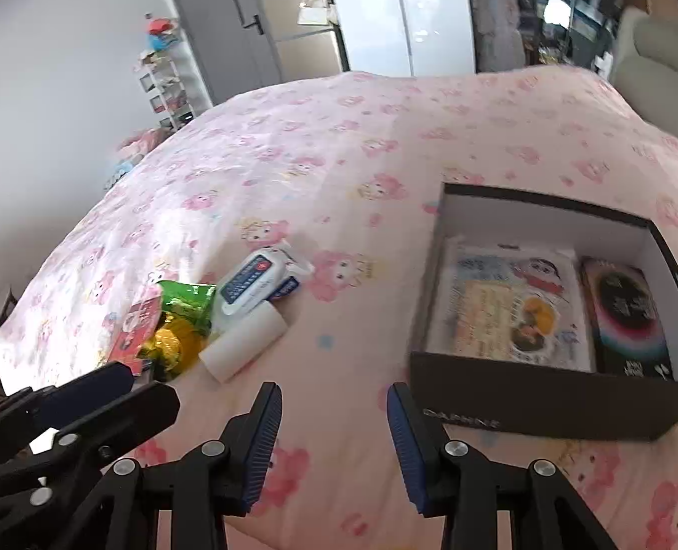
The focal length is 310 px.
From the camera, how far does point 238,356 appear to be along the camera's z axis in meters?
0.309

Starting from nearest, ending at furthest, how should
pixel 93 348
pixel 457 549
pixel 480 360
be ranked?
pixel 457 549 < pixel 480 360 < pixel 93 348

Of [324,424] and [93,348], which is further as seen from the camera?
[93,348]

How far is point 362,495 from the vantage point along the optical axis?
0.216 m

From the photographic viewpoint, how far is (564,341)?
0.755ft

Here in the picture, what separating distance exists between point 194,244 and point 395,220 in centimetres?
32.9

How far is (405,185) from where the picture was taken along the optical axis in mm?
501

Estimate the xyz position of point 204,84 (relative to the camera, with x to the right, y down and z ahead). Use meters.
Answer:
(-1.267, -1.892, 2.372)

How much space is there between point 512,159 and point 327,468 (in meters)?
0.622

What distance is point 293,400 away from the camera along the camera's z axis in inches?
11.19

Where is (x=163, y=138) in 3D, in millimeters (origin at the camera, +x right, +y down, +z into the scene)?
(-1352, -1112, 1965)

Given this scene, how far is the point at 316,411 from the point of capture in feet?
0.897

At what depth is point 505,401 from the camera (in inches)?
7.59

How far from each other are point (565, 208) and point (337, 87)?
0.898 metres

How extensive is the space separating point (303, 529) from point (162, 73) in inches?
115.07

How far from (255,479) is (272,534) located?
0.225m

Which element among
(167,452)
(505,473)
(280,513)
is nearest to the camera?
(505,473)

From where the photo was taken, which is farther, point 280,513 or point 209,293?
point 209,293

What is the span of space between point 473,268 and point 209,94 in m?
3.126

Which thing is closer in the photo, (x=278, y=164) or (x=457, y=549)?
(x=457, y=549)

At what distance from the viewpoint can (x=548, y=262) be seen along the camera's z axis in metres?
0.303

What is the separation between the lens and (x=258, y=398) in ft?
0.322

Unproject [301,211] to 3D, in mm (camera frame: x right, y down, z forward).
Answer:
(-61, -106, 502)
